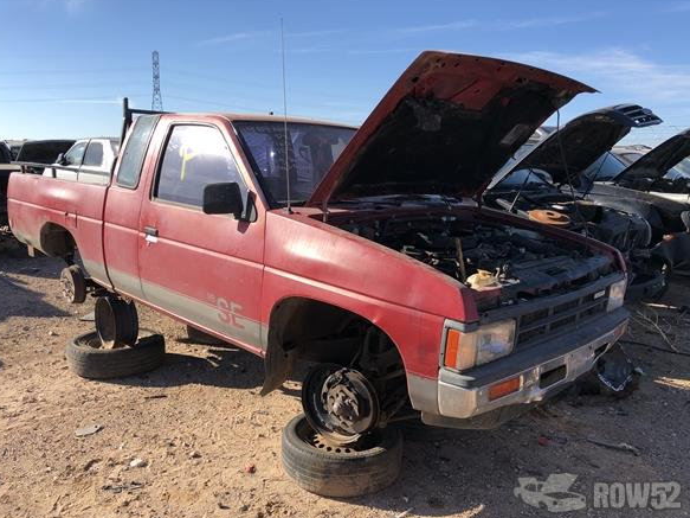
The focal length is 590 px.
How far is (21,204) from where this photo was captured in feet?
18.9

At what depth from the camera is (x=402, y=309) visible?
2652 millimetres

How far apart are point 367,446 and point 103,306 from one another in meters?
2.75

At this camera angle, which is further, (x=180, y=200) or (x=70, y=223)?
(x=70, y=223)

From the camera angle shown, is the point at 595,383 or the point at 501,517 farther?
the point at 595,383

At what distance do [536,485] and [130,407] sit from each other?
9.00ft

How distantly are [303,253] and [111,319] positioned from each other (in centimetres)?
256

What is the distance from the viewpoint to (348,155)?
312 centimetres

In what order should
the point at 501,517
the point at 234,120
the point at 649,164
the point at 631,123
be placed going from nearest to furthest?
the point at 501,517 < the point at 234,120 < the point at 631,123 < the point at 649,164

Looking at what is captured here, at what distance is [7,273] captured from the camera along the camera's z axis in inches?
336

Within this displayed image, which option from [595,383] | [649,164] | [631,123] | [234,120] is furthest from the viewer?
[649,164]

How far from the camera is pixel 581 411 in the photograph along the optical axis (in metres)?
4.28

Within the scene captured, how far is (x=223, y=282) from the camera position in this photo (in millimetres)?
3513

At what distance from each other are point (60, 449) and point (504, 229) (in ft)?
10.6

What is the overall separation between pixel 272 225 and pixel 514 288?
4.26ft

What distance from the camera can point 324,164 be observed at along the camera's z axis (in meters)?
4.12

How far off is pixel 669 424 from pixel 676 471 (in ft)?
2.26

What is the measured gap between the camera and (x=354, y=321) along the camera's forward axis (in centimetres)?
338

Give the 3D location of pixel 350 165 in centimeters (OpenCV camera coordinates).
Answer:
(3, -51, 325)

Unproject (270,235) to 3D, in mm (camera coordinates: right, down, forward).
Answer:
(-405, -129, 3211)

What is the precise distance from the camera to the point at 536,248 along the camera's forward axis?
3.85 meters

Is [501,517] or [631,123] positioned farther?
[631,123]

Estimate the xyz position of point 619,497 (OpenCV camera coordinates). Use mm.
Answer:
(1484, 1286, 3197)
